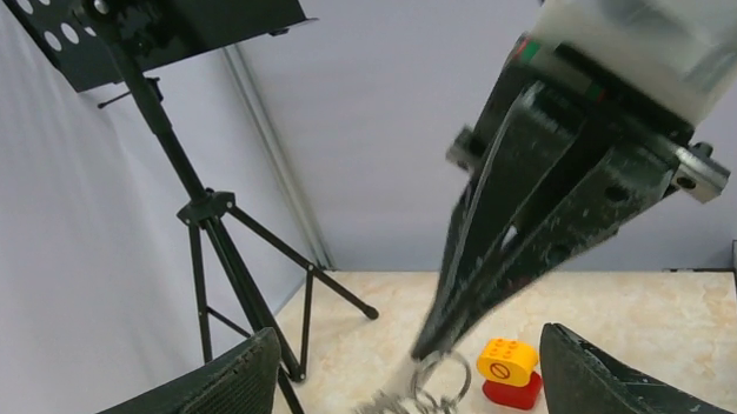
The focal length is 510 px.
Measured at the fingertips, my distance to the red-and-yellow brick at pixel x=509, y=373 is 0.432 m.
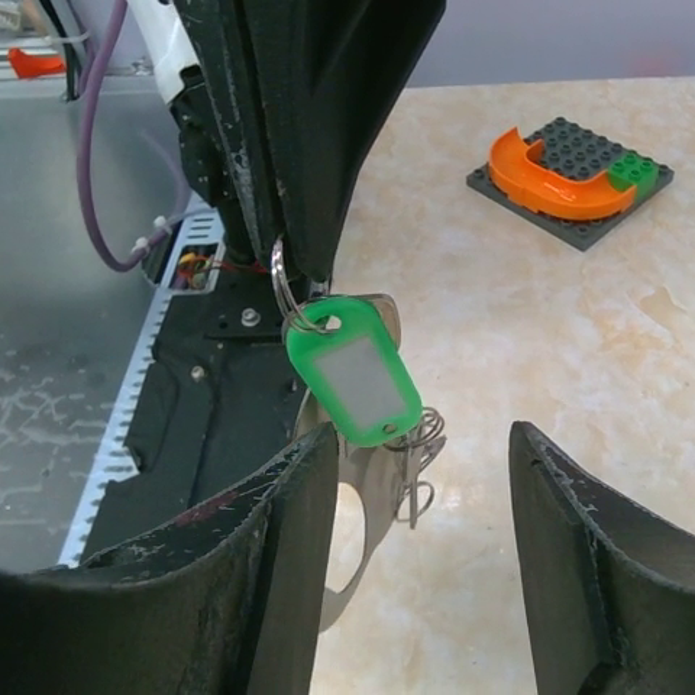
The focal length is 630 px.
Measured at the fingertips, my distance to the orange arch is 0.396 m.
